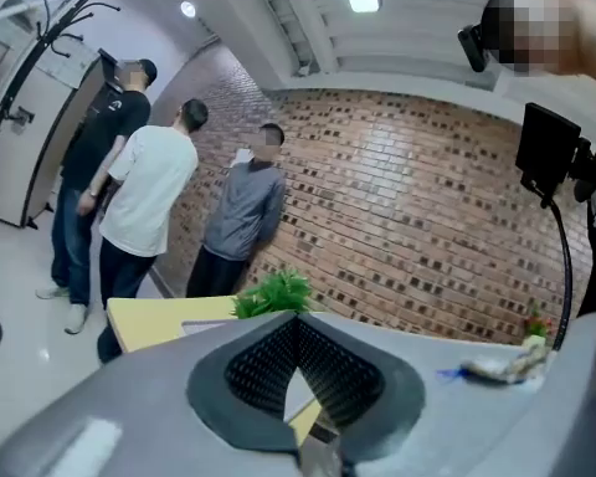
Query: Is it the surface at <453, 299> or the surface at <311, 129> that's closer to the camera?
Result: the surface at <453, 299>
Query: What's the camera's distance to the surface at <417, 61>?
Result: ~1.03m
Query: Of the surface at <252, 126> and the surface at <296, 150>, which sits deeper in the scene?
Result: the surface at <252, 126>
